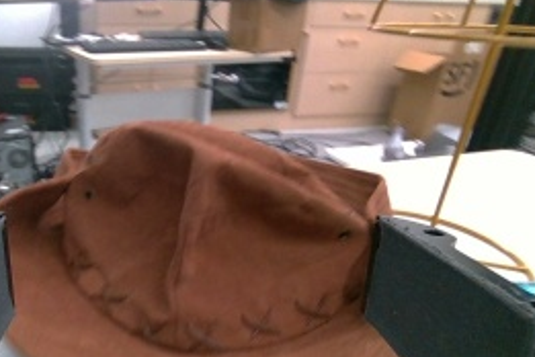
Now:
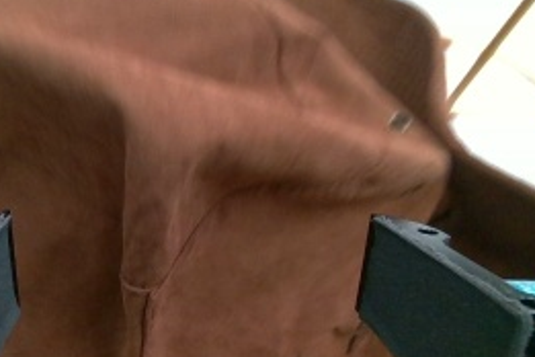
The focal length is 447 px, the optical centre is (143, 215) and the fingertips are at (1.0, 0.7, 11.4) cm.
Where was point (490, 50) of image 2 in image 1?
[436, 216]
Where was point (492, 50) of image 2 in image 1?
[437, 216]
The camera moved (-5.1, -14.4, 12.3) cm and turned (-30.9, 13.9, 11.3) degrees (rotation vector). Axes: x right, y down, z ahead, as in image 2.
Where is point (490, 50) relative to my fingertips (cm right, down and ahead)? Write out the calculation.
Match in image 1: (436, 216)
Lens distortion: small
With the camera's turn undone = (436, 216) rotated by (30.9, -13.9, -11.3) degrees = (306, -88)
Shift in x = 306 - 490 = -184 px
Pixels from centre = 306 - 143 = 163 px
Depth = (focal length * move right - pixels from centre * move ahead) / shift = (447 * (-5.1) - 163 * 12.3) / (-184) = (-2279.7 - 2004.9) / (-184) = -4284.6 / (-184) = 23.3 cm
Right of the camera ~ 18.3 cm
Down from the camera ~ -8.7 cm
Offset = (right, down, depth) - fingertips = (18.3, -8.7, 23.3) - (1.0, 0.7, 11.4) = (17.3, -9.4, 11.9) cm
Would the fingertips close on that exact spot? no
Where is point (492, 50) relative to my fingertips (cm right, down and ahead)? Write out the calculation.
Match in image 1: (437, 216)
Lens distortion: small
With the camera's turn undone = (437, 216) rotated by (30.9, -13.9, -11.3) degrees = (307, -88)
Shift in x = 307 - 492 = -185 px
Pixels from centre = 307 - 143 = 164 px
Depth = (focal length * move right - pixels from centre * move ahead) / shift = (447 * (-5.1) - 164 * 12.3) / (-185) = (-2279.7 - 2017.2) / (-185) = -4296.9 / (-185) = 23.2 cm
Right of the camera ~ 18.3 cm
Down from the camera ~ -8.7 cm
Offset = (right, down, depth) - fingertips = (18.3, -8.7, 23.2) - (1.0, 0.7, 11.4) = (17.3, -9.4, 11.8) cm
Would the fingertips close on that exact spot? no
